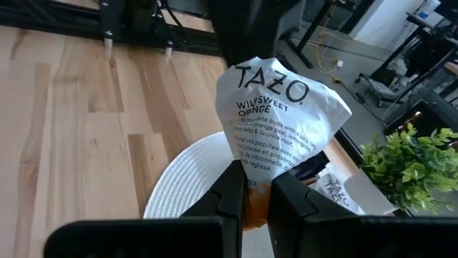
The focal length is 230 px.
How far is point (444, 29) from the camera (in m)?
2.736
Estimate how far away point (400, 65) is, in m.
3.273
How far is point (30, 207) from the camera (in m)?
0.213
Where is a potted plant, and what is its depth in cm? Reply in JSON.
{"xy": [411, 165], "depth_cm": 27.2}
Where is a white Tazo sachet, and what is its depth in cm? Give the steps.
Location: (283, 114)
Endpoints: (217, 99), (298, 164)
Size in pixels = sqrt((298 - 217)^2 + (164 - 99)^2) = 104 px
Real size: about 4.2 cm
Depth = focal length * real size / size in pixels = 230 * 4.2 / 104 = 9.3 cm
